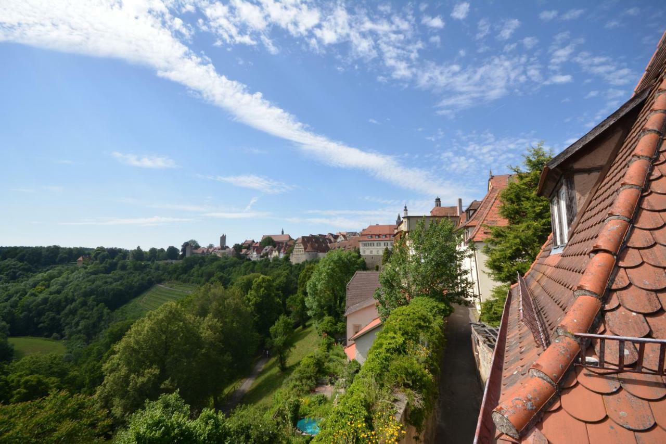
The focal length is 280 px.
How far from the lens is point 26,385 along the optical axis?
25391mm

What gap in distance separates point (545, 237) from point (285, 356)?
27779 mm

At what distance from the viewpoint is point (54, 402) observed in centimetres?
1767

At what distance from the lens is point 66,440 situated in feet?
50.8

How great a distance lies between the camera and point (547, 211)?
44.0 feet

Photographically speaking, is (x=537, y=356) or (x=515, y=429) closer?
(x=515, y=429)

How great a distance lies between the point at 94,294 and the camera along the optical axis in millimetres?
72750

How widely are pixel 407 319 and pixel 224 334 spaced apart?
27335mm

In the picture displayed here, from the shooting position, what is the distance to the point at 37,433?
49.9 feet

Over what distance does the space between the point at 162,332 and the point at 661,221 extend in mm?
30969

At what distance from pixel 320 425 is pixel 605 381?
7333 mm

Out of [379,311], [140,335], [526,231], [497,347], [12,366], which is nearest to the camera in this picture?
[497,347]

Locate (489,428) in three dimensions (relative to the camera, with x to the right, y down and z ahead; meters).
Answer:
(0.89, 1.18, 1.57)

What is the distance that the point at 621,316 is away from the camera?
1.45 metres

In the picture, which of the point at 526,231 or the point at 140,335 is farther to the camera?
the point at 140,335

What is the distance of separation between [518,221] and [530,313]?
15.0 m

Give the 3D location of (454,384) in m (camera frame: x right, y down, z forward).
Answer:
(4.96, 6.64, 11.27)

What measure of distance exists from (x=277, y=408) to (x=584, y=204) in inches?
666

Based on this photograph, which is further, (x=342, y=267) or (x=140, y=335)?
(x=342, y=267)

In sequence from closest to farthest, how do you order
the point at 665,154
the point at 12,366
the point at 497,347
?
the point at 665,154, the point at 497,347, the point at 12,366

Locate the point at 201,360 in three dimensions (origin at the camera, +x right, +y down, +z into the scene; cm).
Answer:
(-1209, 1269, 2531)

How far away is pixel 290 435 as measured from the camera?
39.6ft

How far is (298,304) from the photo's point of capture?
157 ft
